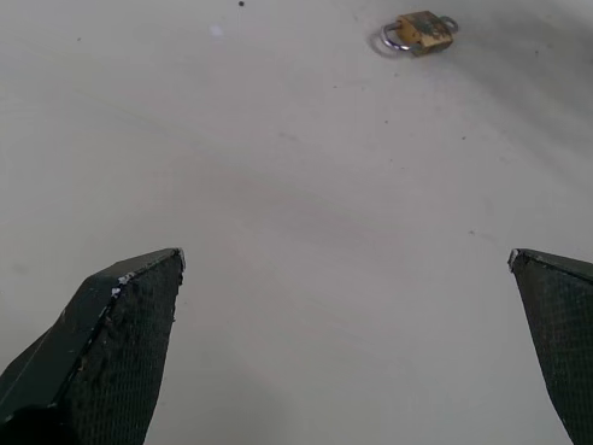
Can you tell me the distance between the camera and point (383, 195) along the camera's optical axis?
18.3 centimetres

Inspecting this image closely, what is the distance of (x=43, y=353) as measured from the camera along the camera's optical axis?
62mm

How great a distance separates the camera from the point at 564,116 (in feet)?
0.810

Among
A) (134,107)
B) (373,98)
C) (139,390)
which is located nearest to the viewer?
(139,390)

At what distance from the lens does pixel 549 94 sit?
9.91 inches

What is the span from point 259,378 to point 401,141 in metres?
0.124

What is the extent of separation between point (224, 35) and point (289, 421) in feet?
0.507

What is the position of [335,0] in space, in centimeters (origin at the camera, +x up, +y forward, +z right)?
(10.9, 23.4, 1.9)

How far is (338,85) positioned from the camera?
206 mm

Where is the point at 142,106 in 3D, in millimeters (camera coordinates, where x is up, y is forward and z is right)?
(41, 168, -54)

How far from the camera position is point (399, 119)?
20.7 centimetres

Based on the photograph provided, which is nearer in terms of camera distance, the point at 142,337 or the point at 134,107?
the point at 142,337

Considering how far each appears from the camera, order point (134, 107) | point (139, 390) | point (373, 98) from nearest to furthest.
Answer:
1. point (139, 390)
2. point (134, 107)
3. point (373, 98)

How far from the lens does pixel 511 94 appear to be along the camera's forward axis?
0.242m

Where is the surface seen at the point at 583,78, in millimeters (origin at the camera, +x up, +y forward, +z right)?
(83, 270, 167)

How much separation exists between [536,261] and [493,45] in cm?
20.5

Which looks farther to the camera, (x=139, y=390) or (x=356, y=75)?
(x=356, y=75)

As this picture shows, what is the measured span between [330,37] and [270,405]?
16.9cm

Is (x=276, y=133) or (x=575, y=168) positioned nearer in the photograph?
(x=276, y=133)

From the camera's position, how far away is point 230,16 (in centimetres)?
20.5

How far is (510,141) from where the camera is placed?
8.81 inches

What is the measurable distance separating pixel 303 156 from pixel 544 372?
0.382ft

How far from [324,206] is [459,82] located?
0.370 ft
